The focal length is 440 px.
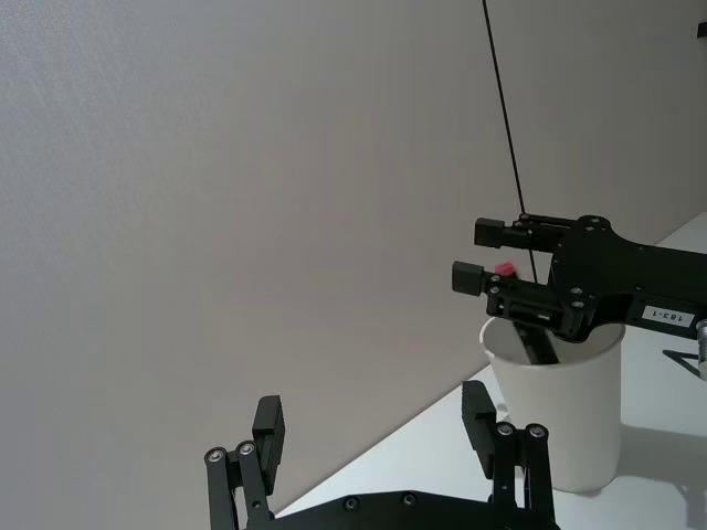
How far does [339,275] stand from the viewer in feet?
1.210

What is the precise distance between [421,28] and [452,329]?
0.284 metres

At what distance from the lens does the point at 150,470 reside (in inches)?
12.21

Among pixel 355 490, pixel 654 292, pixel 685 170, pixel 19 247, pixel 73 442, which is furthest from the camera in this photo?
pixel 685 170

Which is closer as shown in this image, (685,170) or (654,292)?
(654,292)

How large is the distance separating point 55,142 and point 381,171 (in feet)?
0.771

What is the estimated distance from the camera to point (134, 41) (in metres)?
0.273

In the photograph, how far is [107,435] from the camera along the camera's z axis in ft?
0.962

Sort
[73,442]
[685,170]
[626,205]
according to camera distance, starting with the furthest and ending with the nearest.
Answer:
[685,170], [626,205], [73,442]

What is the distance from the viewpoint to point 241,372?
0.336 meters

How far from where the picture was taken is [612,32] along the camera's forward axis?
20.05 inches

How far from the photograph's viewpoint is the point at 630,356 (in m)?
0.407

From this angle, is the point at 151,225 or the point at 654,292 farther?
the point at 151,225

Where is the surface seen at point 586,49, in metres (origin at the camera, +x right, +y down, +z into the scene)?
(0.263, -0.237, 0.490)

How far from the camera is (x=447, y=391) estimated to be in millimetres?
445

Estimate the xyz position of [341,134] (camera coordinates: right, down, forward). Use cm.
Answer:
(-1.1, -10.1, 35.4)

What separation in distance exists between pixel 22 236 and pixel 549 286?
30.4 cm

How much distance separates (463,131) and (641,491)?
12.55 inches

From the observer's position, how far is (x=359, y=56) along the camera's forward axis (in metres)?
0.354

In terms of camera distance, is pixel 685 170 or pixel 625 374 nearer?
pixel 625 374

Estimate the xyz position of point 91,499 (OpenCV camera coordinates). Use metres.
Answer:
(-0.179, 0.165, 0.293)

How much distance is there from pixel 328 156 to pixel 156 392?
0.717 feet
